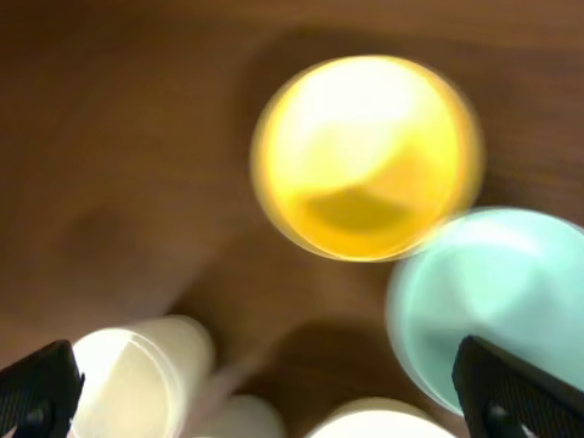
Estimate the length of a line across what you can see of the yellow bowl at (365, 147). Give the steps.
True size ≈ 12.4 cm
Edge pixels: (301, 72), (425, 235)
Size in pixels = √((425 − 301)² + (235 − 72)²) = 205 px
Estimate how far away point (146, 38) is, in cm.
32.2
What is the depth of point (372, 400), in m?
0.273
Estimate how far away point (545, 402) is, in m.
0.066
